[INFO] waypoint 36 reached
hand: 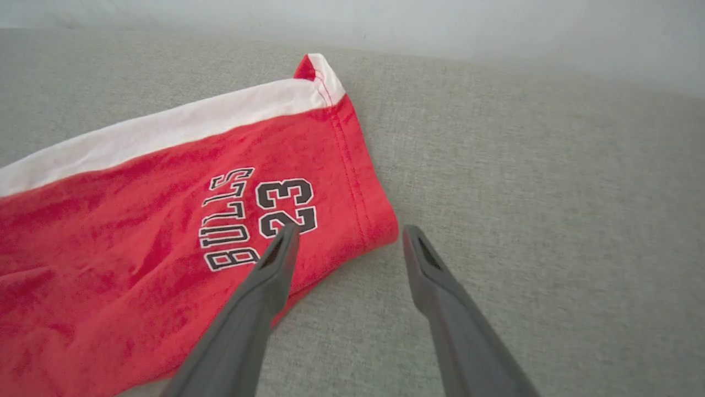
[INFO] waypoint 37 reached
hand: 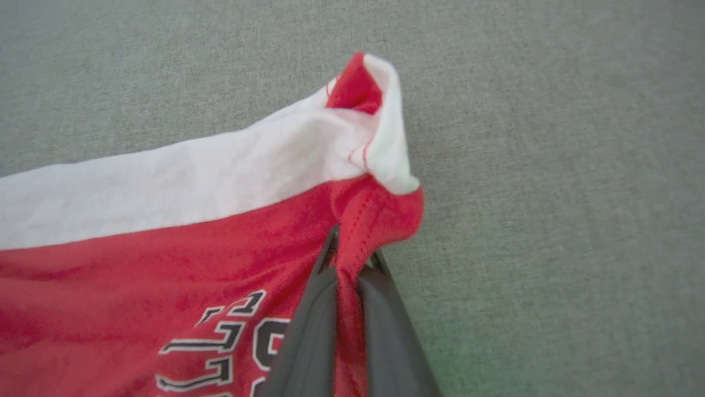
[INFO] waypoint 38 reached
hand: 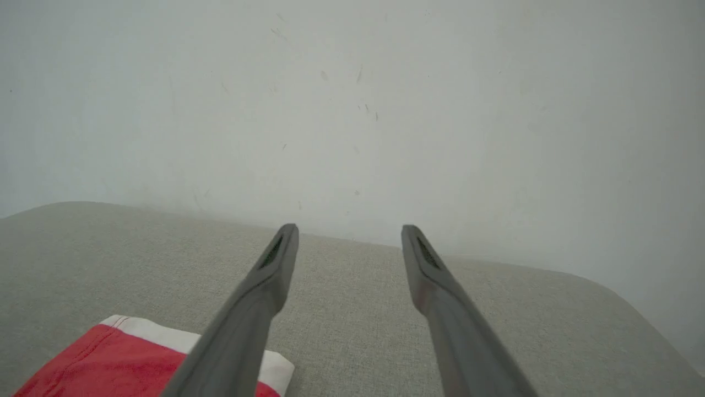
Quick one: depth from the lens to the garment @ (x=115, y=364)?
That's 7.5 in.
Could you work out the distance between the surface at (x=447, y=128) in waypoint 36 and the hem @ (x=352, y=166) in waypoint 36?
Looks like 3.2 in.
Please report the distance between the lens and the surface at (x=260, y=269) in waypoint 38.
Looks like 3.4 in.
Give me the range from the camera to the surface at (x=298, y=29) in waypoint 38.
18.1 in or so.
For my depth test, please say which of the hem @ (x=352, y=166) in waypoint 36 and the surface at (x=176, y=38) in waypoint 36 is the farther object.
The surface at (x=176, y=38) in waypoint 36.
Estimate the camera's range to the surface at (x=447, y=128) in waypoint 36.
Around 8.0 in.
